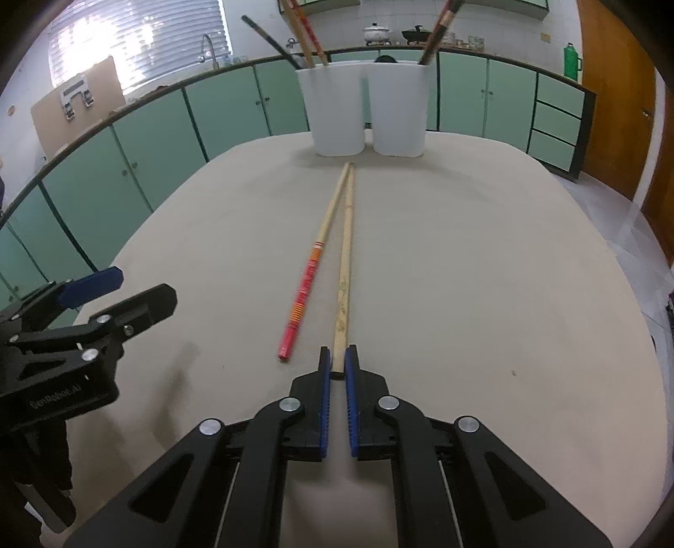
### i need the depth for the bench at 485,274
153mm

### What's the range from the camera to the plain chopstick at 346,261?
171mm

### Judging by depth only, is the spot at pixel 547,270 nearer to the viewer than the spot at pixel 132,307? True or false?
false

### Guess how far the spot at pixel 338,501 is from the lens.
83mm

### So how far away from us is the red chopstick at 304,291 in this picture?
157mm

### closer to camera: the spot at pixel 199,280 or the spot at pixel 501,286?
the spot at pixel 501,286

### Less than 300mm from the camera: is that where the spot at pixel 442,205 is? True or false?
true

